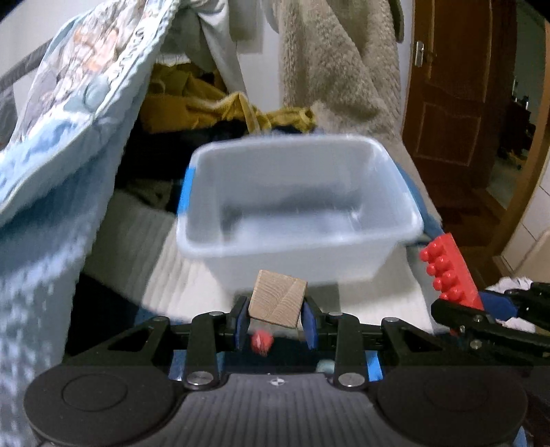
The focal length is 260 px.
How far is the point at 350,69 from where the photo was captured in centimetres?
41.2

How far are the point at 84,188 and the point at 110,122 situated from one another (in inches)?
3.90

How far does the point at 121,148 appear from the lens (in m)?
0.34

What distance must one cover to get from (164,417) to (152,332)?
4.5cm

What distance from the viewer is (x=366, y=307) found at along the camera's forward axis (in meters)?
0.33

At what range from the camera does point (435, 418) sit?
3.9 centimetres

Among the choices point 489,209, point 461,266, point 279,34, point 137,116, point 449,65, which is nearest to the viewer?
point 461,266

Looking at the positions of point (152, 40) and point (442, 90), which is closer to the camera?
point (152, 40)

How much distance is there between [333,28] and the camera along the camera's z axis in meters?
0.36

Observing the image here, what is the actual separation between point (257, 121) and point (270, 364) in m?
0.47

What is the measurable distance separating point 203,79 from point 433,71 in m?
1.45

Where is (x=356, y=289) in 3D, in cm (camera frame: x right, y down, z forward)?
(11.8, 6.5, 35.0)

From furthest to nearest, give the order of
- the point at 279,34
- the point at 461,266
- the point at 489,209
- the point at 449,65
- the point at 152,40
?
the point at 489,209 > the point at 449,65 > the point at 279,34 > the point at 152,40 > the point at 461,266

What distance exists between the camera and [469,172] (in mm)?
1496

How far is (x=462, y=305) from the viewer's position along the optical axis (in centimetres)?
13.4

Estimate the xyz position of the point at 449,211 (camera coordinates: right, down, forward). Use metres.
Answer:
(1.151, -0.214, 1.382)

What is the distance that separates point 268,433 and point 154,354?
45 mm

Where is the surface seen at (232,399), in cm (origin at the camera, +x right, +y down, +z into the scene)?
(-1.0, 3.7, 5.3)

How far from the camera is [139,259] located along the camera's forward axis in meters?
0.32

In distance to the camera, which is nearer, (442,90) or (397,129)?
(397,129)

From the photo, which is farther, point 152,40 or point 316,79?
point 316,79

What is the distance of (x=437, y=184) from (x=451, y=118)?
52.7 centimetres

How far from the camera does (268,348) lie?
285 millimetres
